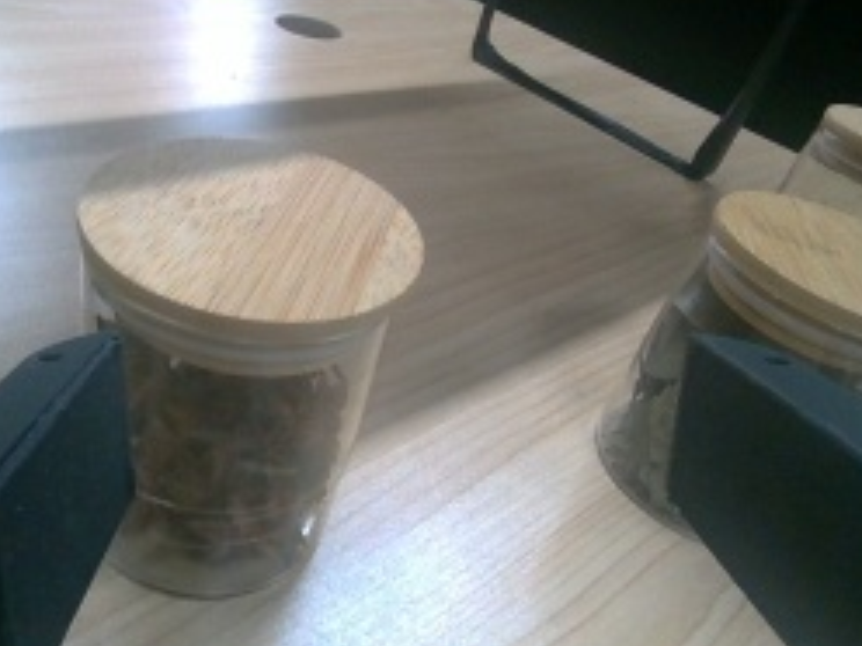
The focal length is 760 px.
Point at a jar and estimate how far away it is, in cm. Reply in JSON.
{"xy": [251, 251], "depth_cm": 13.7}
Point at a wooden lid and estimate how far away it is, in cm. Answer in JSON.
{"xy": [825, 262], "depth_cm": 19.0}
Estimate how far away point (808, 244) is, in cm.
19.5
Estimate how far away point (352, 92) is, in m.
0.453
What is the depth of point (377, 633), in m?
0.179
